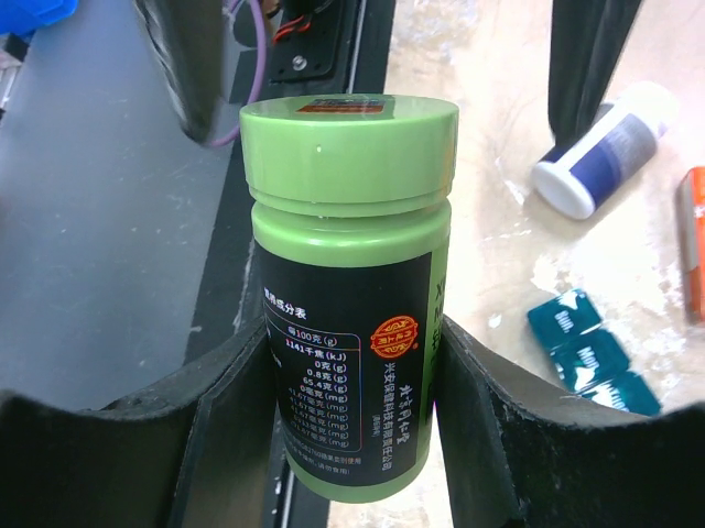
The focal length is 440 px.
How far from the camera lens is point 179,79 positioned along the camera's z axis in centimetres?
10.2

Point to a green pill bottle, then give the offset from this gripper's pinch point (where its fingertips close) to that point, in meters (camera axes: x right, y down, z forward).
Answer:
(347, 330), offset (-0.002, -0.004, -0.051)

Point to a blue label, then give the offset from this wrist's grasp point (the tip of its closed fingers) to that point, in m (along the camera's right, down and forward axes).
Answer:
(605,149), offset (0.154, -0.094, 0.119)

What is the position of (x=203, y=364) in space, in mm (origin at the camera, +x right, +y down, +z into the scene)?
(-35, 21, 96)

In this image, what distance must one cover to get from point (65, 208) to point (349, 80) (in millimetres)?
355

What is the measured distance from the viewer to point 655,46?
326 millimetres

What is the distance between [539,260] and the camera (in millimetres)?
312

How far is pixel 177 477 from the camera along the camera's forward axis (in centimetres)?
6.3

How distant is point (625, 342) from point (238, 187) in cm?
34.4

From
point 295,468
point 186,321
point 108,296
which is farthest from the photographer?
point 108,296

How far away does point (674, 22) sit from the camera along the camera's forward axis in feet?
1.072

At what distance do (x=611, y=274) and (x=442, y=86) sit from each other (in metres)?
0.211

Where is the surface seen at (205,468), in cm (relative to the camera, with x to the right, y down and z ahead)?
(-2.7, 3.4, 7.3)

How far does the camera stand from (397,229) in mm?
92

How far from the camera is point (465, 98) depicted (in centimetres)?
36.9

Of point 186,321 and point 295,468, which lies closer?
point 295,468

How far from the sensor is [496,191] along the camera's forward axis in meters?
0.337

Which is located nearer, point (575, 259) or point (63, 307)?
point (575, 259)

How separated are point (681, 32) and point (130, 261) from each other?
516 millimetres
